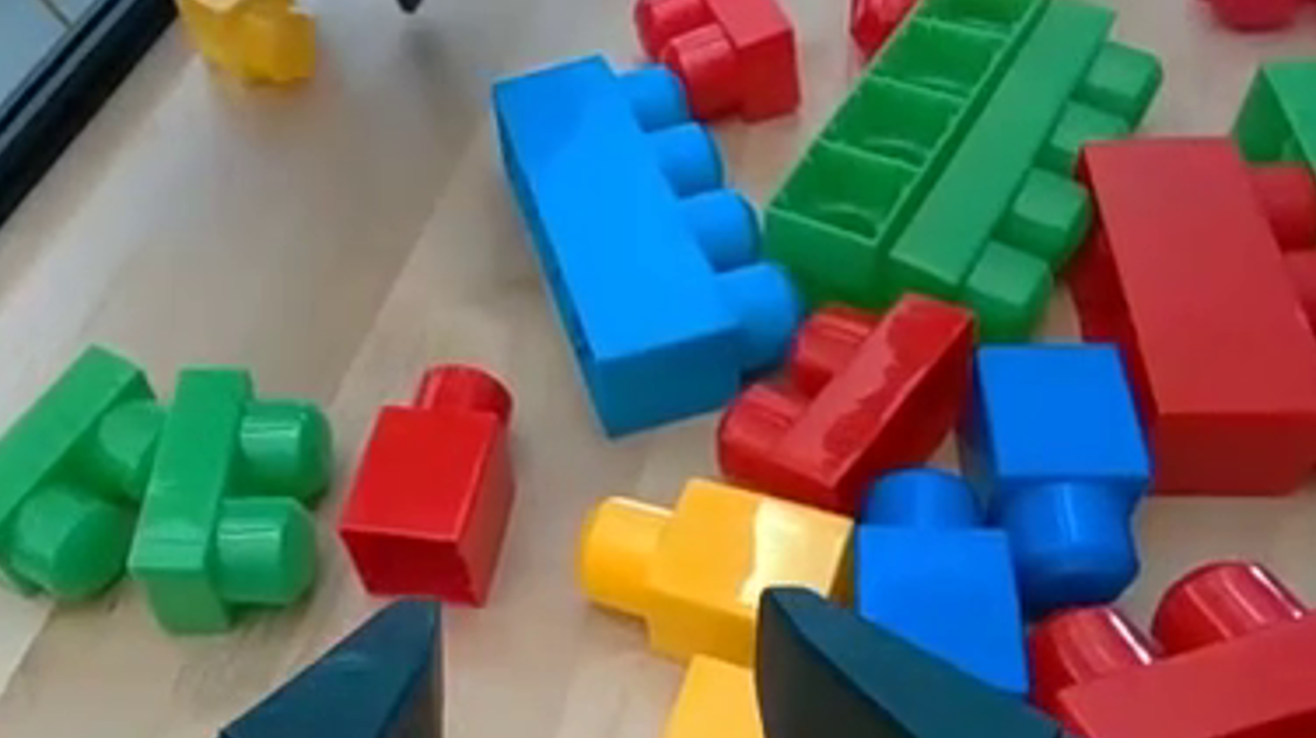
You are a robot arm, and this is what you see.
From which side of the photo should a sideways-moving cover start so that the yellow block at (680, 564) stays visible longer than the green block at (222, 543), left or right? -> left
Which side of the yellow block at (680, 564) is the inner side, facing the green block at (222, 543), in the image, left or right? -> left
